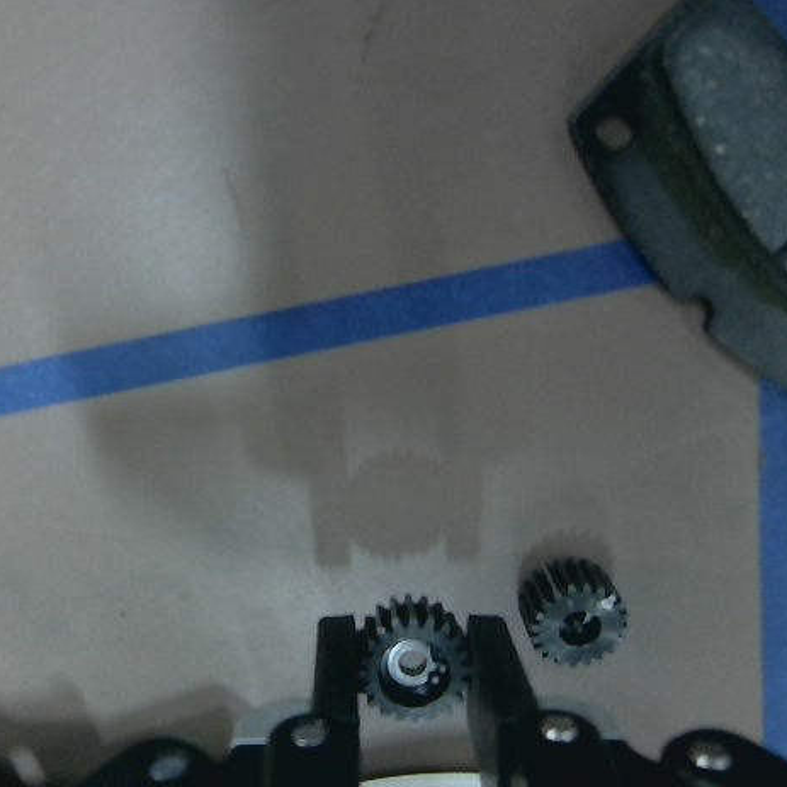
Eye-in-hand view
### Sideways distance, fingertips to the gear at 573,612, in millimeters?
right: 37

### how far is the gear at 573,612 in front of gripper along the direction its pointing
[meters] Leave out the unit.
0.013

